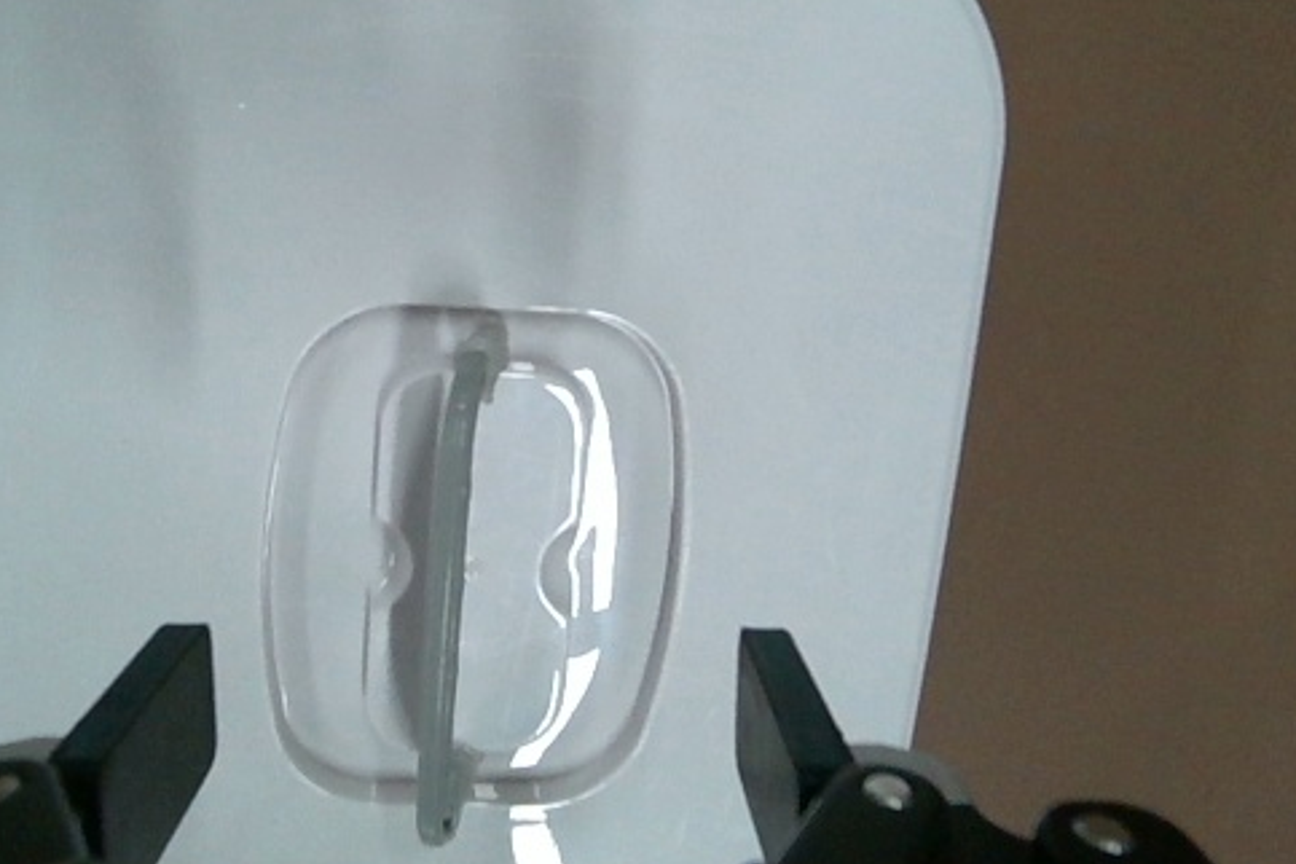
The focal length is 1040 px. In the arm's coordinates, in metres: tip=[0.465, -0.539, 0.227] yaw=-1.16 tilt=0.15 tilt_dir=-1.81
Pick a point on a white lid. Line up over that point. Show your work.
White lid: at (800, 186)
Where the gripper would land: (454, 518)
Offset right in the picture ≈ 0.081 m
Offset up in the picture ≈ 0.073 m
Picture right, in the arm's axes = (cos(yaw), sin(yaw)) = (cos(-1.16), sin(-1.16)) = (0.399, -0.917)
Picture up, in the arm's axes = (-sin(yaw), cos(yaw)) = (0.917, 0.399)
Move = offset right × picture right + offset up × picture up = 0.081 × (0.399, -0.917) + 0.073 × (0.917, 0.399) = (0.099, -0.045) m
New position = tip + move = (0.465, -0.539) + (0.099, -0.045) = (0.564, -0.584) m
Distance to move = √(0.099² + (-0.045)²) = 0.109 m
Lined up to begin with (within 0.02 m)? 0.109 ≥ 0.02, so no
